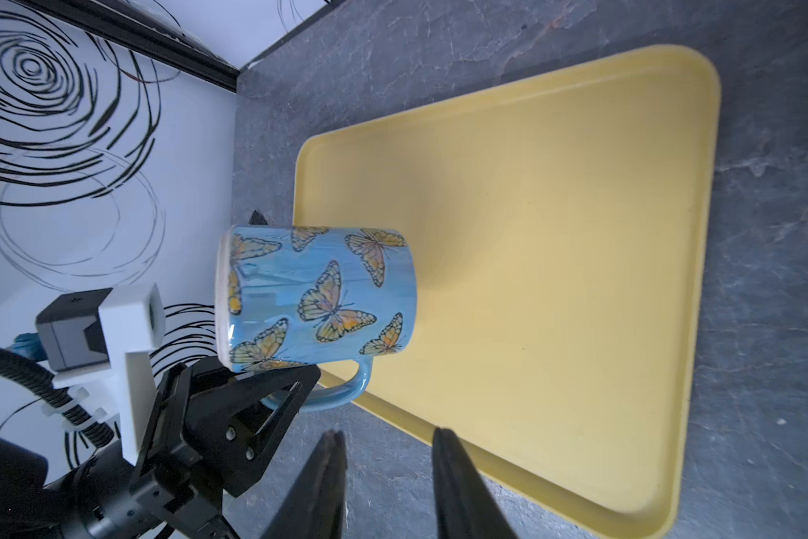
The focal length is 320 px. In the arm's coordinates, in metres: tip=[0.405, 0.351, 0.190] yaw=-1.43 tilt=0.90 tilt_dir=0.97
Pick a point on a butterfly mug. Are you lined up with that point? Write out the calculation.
Butterfly mug: pixel (321, 299)
Where the gripper would land if it went straight down: (556, 356)
Error right in the image: about -0.080 m
Error up in the image: about 0.039 m
Image right, in the arm's axes = (cos(yaw), sin(yaw)) = (cos(-1.43), sin(-1.43)) = (0.140, -0.990)
Image up, in the arm's axes = (-sin(yaw), cos(yaw)) = (0.990, 0.140)
Move = error right * image right + error up * image up = -0.080 * (0.140, -0.990) + 0.039 * (0.990, 0.140) = (0.027, 0.085) m
New position = tip + move = (0.405, 0.351) + (0.027, 0.085) = (0.432, 0.436) m
Length of the move = sqrt(0.027^2 + 0.085^2) = 0.089 m
Lined up (within 0.02 m)? 0.089 >= 0.02, so no
